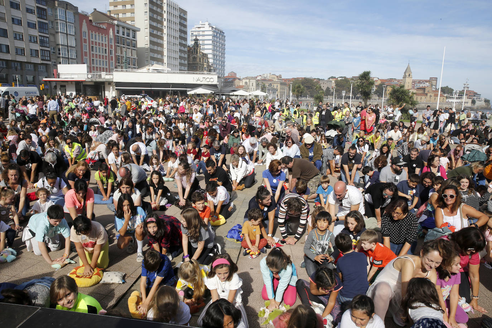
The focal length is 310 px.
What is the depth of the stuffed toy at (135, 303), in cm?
367.4
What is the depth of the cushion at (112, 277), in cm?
435.9
